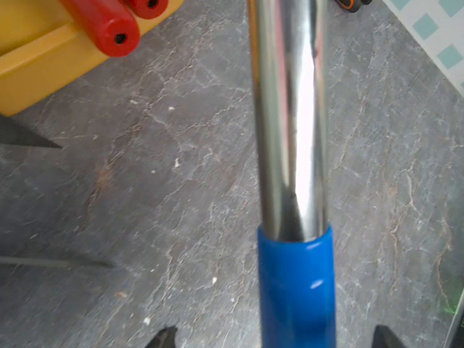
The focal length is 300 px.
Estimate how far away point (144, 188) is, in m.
0.238
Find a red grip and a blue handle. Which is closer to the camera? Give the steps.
Red grip: pixel (99, 13), depth ~ 15.6 cm
Blue handle: pixel (297, 266), depth ~ 8.4 cm
Depths: 8.4 < 15.6
Closer to the camera: blue handle
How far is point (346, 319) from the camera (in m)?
0.274
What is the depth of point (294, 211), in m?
0.083
